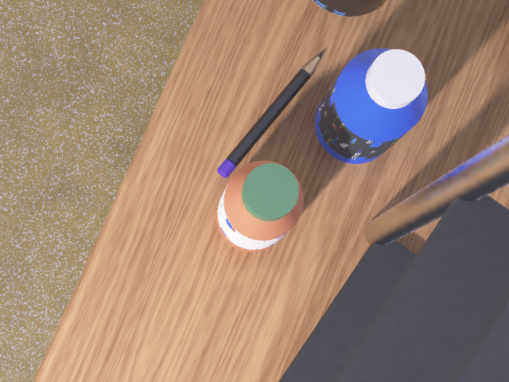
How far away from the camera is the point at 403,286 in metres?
0.528

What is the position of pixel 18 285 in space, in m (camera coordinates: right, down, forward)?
(-0.306, 0.122, 1.516)

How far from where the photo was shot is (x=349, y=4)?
73.0 cm

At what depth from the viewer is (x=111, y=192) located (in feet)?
5.075

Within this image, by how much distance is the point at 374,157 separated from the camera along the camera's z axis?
72.8 centimetres

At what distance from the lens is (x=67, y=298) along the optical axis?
1.520m

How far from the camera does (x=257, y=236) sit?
0.655 m

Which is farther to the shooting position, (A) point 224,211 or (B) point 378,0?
(B) point 378,0

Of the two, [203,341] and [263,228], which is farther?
[203,341]

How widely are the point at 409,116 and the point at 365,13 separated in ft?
0.412

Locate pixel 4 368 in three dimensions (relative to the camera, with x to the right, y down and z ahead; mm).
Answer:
(-321, 227, 1499)

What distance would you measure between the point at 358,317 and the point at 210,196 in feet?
0.388

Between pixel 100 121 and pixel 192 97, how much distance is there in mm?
837

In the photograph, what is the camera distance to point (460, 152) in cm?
75.3

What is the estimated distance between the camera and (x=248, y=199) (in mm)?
625

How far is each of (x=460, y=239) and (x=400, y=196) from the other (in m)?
0.211

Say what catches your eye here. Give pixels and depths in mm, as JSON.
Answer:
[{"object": "bottle", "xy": [259, 205], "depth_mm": 625}]

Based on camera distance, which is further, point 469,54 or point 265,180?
point 469,54
